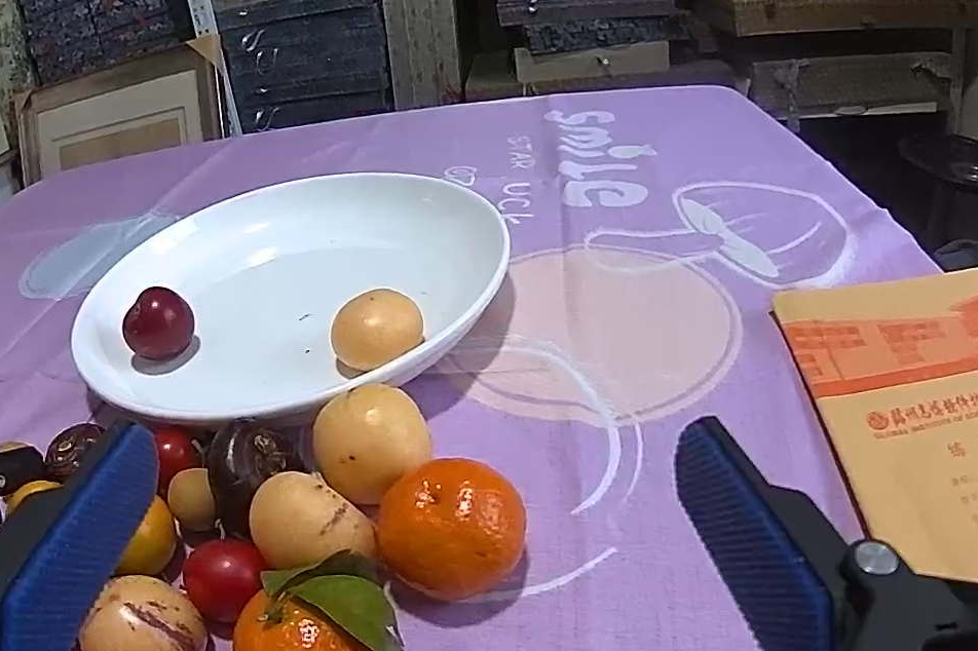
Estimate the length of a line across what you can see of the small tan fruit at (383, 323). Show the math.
Actual size ≈ 4.4 cm
Opposite edges: (333, 348), (417, 307)
Size in the image = √((417 − 333)² + (348 − 307)²) = 93 px
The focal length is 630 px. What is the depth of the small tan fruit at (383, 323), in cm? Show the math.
Distance = focal length × actual size / size in the image = 630 × 4.4 / 93 = 29.8 cm
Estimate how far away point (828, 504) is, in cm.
18.8
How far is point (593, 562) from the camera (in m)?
0.196
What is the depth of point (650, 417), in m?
0.253
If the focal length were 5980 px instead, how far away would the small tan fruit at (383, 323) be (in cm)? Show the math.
Distance = focal length × actual size / size in the image = 5980 × 4.4 / 93 = 282.9 cm
